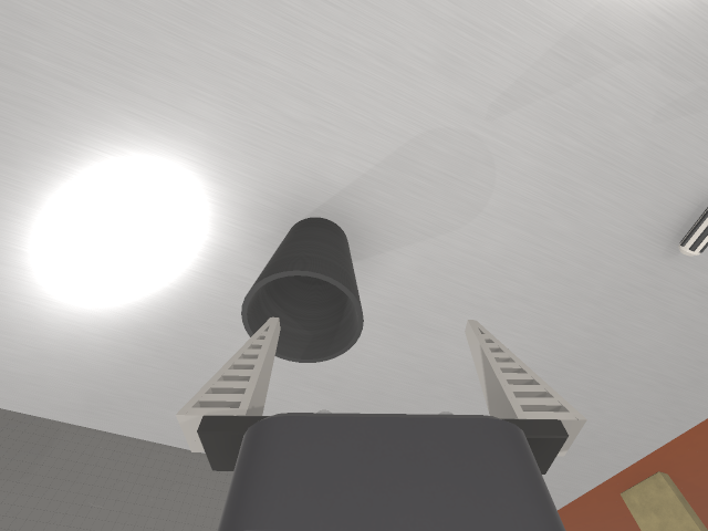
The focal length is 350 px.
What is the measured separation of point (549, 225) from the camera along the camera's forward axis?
0.251 meters

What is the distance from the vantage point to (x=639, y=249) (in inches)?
10.29

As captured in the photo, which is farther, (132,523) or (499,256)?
(132,523)

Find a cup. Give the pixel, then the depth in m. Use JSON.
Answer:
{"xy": [309, 300], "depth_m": 0.245}

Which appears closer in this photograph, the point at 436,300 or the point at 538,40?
the point at 538,40

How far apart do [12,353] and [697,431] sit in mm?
2385

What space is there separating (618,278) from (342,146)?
0.238 metres

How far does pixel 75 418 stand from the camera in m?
0.381

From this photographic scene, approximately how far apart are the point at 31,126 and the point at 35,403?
305mm

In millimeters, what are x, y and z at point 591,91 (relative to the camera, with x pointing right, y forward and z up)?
(138, 204, 102)

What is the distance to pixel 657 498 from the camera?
175.8 centimetres

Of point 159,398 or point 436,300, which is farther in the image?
point 159,398

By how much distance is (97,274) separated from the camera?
277mm

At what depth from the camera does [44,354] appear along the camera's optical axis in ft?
1.072

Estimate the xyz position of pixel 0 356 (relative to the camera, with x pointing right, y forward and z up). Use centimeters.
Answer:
(-33.2, 32.9, -8.6)

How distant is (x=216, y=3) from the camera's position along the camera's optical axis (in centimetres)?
18.3

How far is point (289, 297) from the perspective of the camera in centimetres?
23.9

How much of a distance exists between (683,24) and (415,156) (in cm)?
15.3
